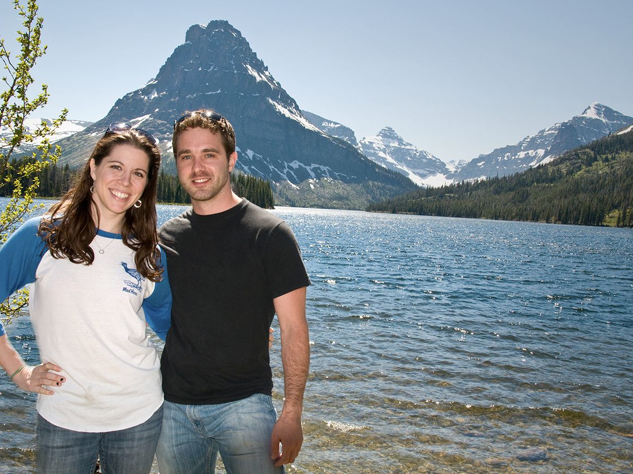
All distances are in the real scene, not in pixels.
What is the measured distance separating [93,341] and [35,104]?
18.8ft

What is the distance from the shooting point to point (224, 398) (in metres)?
3.86

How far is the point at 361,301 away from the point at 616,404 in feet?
48.3

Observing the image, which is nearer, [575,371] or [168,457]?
[168,457]

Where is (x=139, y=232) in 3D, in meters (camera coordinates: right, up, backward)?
(-1.59, 0.04, -3.90)

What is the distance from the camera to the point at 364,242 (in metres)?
77.5

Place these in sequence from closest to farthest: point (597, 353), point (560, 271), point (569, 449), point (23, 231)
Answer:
point (23, 231), point (569, 449), point (597, 353), point (560, 271)

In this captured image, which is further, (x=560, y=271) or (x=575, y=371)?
(x=560, y=271)

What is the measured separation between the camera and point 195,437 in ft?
12.9

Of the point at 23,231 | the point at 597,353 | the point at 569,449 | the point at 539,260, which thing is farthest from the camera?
the point at 539,260

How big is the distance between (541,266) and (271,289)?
54860mm

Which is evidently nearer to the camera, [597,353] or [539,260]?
[597,353]

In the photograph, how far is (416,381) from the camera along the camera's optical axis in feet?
41.7

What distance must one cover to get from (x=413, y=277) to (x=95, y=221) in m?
35.4

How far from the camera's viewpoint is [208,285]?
4.01m

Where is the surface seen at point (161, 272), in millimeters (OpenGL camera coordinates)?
(-1376, -312, -3856)

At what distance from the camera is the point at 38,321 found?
3467mm

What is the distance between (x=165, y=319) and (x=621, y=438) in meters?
11.1

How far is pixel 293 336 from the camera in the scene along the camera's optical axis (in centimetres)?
396

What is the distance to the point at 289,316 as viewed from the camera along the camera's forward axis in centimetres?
395

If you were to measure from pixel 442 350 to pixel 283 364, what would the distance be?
13.7m

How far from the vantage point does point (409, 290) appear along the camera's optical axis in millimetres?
30565

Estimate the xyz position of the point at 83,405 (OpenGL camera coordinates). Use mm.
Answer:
(-1861, -1345, -3475)
